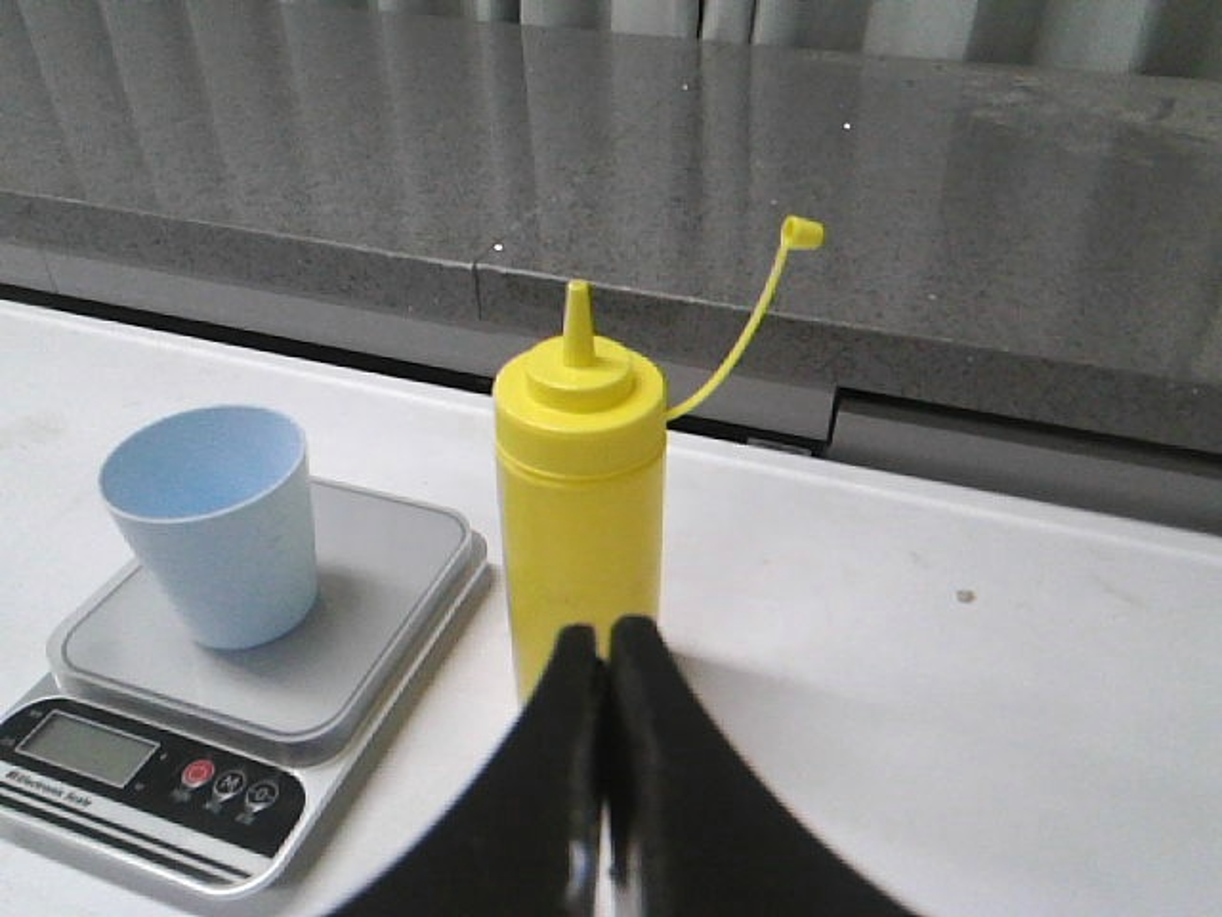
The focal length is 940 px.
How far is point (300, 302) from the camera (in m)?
0.648
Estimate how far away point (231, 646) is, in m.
0.392
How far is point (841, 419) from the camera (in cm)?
56.0
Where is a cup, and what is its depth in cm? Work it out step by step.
Location: (205, 488)
Endpoints: (198, 409), (219, 647)
Size in the image = √((219 − 198)² + (647 − 409)²) = 239 px
Real size ≈ 9.9 cm
Depth = focal length × real size ÷ size in the image = 940 × 9.9 ÷ 239 = 38.9 cm
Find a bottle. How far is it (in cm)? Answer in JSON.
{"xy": [583, 415], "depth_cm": 30.3}
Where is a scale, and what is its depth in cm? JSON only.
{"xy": [163, 755], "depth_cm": 37.5}
